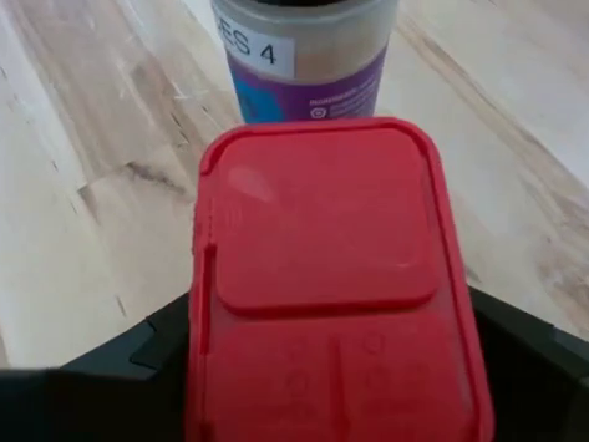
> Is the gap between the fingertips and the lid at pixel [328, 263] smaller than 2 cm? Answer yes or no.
no
